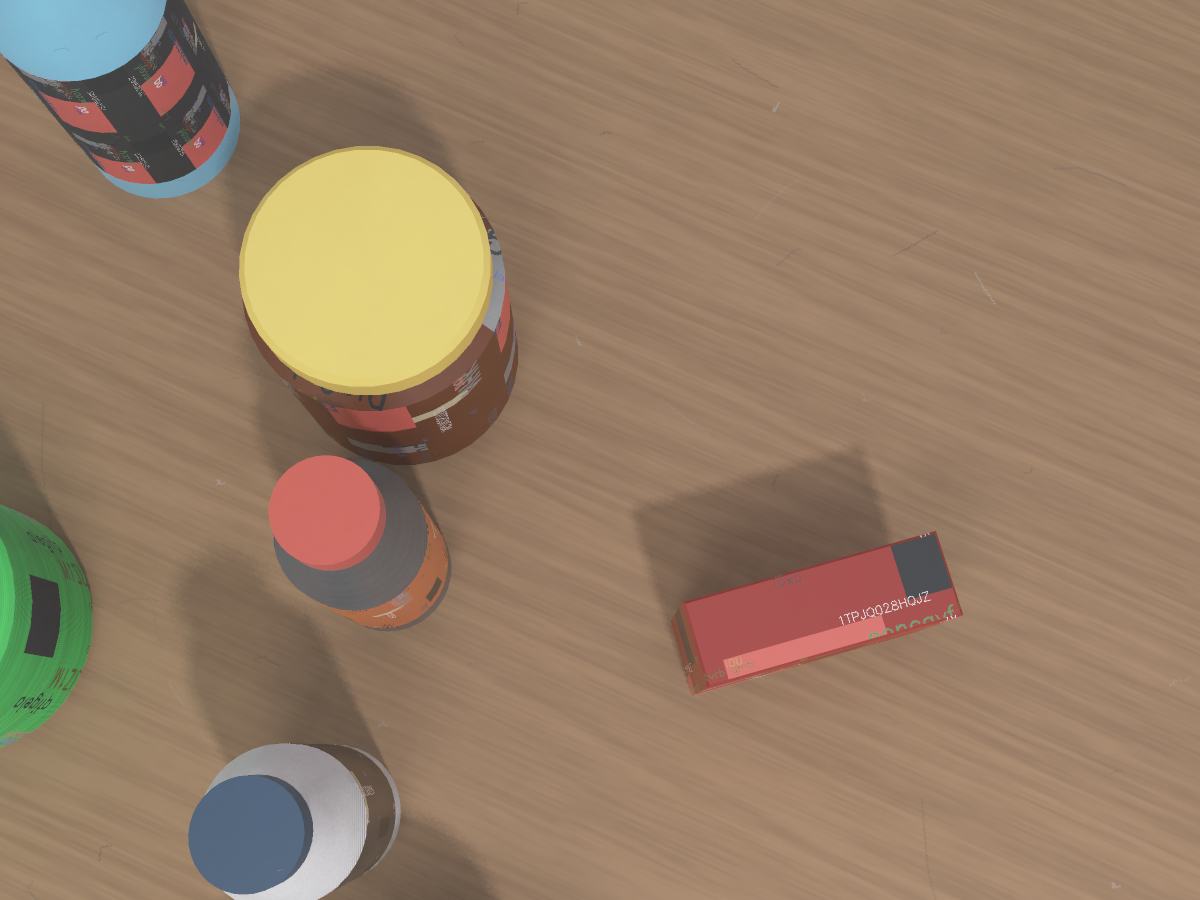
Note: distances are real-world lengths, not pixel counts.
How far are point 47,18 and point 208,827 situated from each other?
0.776 feet

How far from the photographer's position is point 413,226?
0.452 meters

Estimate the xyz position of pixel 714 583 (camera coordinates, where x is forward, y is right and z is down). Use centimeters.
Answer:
(54.8, 4.1, 4.8)

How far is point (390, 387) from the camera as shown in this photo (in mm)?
449

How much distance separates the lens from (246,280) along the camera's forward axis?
1.471 ft

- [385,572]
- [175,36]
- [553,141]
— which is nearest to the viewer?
[385,572]

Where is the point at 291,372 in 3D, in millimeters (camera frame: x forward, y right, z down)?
(461, -93, -23)

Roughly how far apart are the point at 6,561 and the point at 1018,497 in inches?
13.56

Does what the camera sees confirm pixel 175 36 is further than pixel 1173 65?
No

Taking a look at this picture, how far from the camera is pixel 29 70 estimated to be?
471 mm

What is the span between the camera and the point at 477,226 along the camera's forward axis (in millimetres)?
452

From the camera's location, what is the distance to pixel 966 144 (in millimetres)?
581

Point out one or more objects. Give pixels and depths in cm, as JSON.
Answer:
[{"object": "jar", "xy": [381, 303], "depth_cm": 44.7}]

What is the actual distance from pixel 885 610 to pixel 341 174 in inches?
8.36

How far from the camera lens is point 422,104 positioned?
0.582 meters

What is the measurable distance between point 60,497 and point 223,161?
0.138 m

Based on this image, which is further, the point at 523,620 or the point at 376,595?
the point at 523,620

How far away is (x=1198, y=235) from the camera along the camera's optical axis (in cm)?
57.4
